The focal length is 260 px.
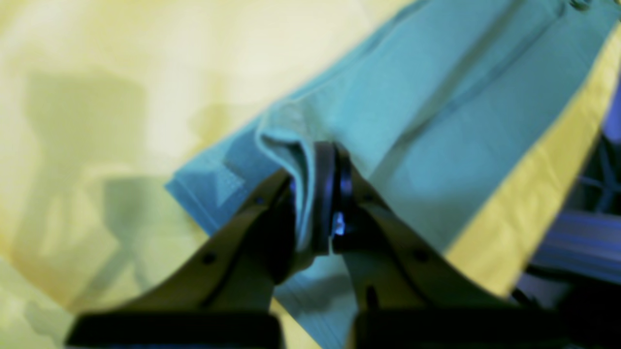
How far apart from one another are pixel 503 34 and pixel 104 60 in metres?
0.28

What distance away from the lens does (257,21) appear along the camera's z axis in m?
0.14

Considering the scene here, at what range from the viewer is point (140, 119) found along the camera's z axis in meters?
0.12

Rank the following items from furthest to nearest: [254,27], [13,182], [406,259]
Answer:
[254,27], [13,182], [406,259]

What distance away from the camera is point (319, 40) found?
0.16 m

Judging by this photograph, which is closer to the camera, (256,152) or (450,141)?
(256,152)

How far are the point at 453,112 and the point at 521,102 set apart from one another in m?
0.09

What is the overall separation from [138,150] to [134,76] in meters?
0.03

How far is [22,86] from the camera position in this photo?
0.336 feet

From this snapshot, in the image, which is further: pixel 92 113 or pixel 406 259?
pixel 92 113

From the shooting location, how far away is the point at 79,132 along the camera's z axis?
4.35 inches

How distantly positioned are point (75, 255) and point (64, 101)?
65mm

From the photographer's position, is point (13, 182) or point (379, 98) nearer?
point (13, 182)

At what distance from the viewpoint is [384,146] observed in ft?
0.55

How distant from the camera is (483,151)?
21.7cm

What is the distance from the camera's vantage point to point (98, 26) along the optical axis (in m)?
0.11

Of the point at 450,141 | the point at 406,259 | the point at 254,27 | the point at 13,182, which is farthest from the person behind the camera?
the point at 450,141

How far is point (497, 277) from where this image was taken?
0.24m

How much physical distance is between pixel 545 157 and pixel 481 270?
0.14 meters

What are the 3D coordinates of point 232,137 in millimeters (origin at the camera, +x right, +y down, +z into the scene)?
(-43, -21, 138)

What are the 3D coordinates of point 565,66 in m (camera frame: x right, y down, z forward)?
(0.253, -0.112, 0.262)

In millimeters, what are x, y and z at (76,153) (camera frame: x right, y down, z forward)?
(-101, -10, 110)

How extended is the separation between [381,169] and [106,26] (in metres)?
0.16
